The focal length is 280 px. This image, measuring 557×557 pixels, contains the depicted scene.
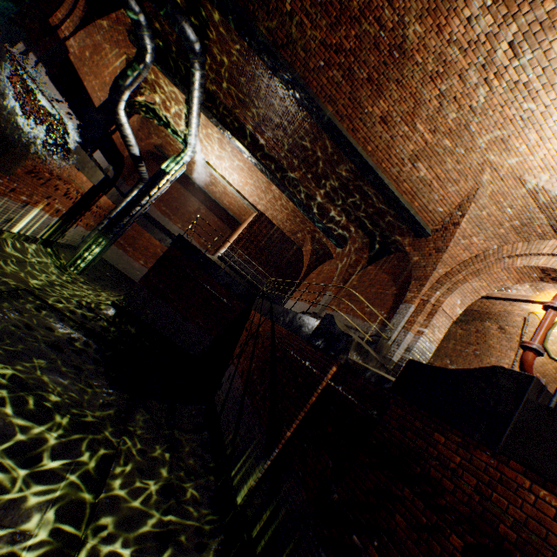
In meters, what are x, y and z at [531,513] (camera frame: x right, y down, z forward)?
(2.37, 2.20, 2.62)

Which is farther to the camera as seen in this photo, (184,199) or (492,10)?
(184,199)

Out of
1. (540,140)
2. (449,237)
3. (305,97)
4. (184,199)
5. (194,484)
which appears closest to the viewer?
(540,140)

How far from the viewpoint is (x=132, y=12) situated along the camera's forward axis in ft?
27.5

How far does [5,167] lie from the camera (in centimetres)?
855

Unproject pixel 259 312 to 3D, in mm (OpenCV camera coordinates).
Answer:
(-855, 1530, 12719)

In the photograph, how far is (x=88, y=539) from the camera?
4.01 metres

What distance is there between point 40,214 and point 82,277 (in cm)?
475

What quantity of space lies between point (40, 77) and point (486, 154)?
47.8ft

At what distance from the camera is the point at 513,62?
4535 millimetres

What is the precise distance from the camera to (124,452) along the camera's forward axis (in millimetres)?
5996

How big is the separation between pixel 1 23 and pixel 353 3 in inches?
457

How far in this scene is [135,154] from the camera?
14.5 metres

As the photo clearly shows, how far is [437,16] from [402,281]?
24.0 feet

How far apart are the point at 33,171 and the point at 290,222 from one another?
11.4 m

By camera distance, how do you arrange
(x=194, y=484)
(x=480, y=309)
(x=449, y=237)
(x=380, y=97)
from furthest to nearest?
(x=480, y=309)
(x=449, y=237)
(x=380, y=97)
(x=194, y=484)

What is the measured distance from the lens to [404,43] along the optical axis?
5.42 meters

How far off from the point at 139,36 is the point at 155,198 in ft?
26.0

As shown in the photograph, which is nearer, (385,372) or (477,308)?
(385,372)

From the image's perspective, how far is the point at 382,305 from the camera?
10.1 meters

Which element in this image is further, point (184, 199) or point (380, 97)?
point (184, 199)

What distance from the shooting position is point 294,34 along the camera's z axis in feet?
21.3

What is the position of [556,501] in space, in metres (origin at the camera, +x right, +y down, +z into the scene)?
(2.54, 2.04, 2.54)
